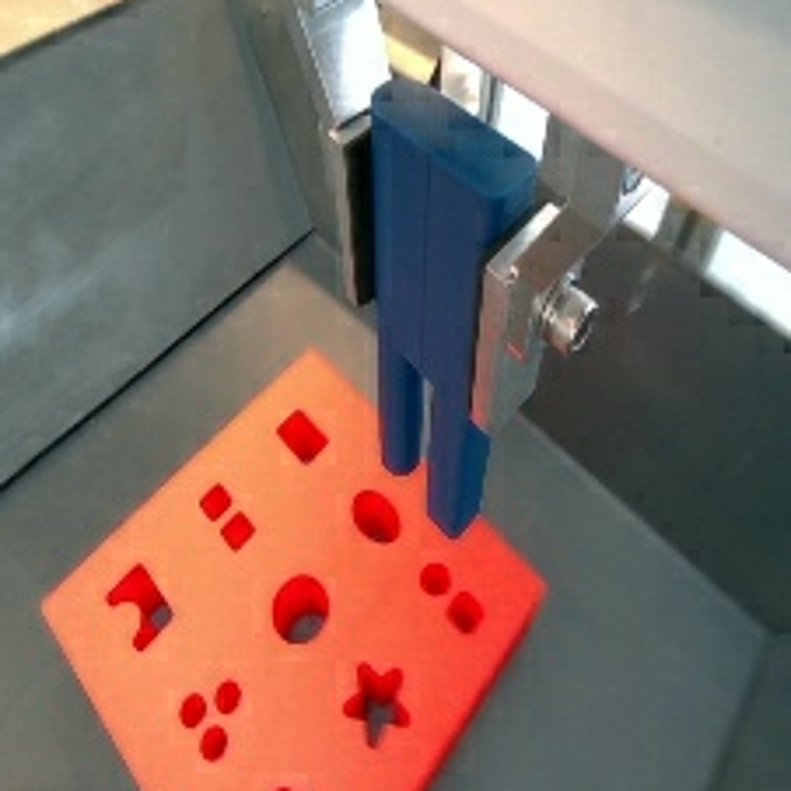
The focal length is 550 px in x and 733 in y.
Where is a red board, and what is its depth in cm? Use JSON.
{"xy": [285, 624], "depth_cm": 36.8}
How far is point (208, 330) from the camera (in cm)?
51.1
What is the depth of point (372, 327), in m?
0.521
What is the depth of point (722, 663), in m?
0.390
